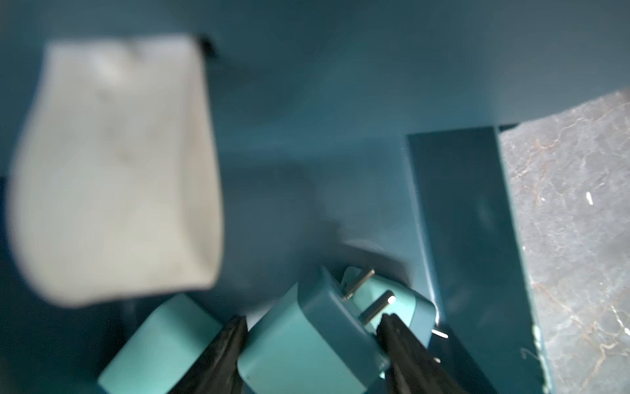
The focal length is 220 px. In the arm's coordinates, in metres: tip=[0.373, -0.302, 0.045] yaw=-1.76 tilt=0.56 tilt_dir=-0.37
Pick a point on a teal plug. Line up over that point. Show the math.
Teal plug: at (307, 334)
Going straight down, the gripper lands at: (312, 324)
Offset right in the image ~ -0.004 m
Offset up in the image ~ 0.005 m (as if seen from straight overhead; perspective puts the point's pixel below the landing spot)
Image right, in the arm's axes = (cos(yaw), sin(yaw)) = (cos(-1.76), sin(-1.76)) = (-0.188, -0.982)
Image up, in the arm's axes = (-sin(yaw), cos(yaw)) = (0.982, -0.188)
Move = offset right * image right + offset up * image up = -0.004 * (-0.188, -0.982) + 0.005 * (0.982, -0.188) = (0.006, 0.003) m
New position = tip + move = (0.373, -0.302) + (0.006, 0.003) = (0.379, -0.299) m
Length of the move = sqrt(0.006**2 + 0.003**2) = 0.007 m
Lined up to begin with (within 0.02 m)? 0.007 < 0.02, so yes
